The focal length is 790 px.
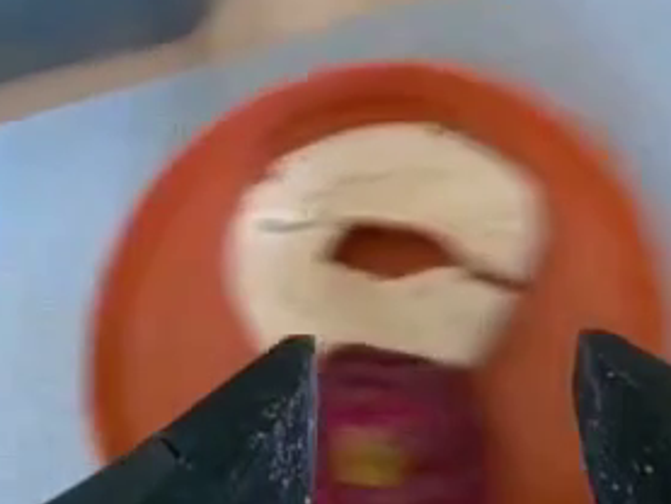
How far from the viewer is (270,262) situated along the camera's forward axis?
288 millimetres

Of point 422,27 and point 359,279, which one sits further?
point 422,27

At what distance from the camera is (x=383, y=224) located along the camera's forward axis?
0.284 meters

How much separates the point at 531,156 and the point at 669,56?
0.235ft

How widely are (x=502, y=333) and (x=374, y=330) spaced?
0.143 ft

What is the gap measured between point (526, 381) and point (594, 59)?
132mm

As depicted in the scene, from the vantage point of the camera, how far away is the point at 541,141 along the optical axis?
0.913 feet

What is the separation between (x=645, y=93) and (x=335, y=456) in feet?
0.617

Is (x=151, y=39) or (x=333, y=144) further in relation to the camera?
(x=151, y=39)

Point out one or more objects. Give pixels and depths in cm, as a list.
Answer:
- plate (151, 272): 30.1 cm
- apple (396, 471): 19.2 cm

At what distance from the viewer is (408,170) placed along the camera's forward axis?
11.28 inches

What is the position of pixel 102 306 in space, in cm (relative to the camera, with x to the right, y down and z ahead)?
(-8.5, 2.0, 29.0)

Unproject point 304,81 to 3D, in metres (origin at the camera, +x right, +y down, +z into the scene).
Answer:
(-0.012, -0.065, 0.301)

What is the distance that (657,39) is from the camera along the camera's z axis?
29.8 centimetres

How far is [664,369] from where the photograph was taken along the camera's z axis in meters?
0.087

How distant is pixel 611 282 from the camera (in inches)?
10.16

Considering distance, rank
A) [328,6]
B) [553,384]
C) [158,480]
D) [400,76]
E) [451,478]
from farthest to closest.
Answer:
[328,6], [400,76], [553,384], [451,478], [158,480]

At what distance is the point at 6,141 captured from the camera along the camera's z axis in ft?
1.192
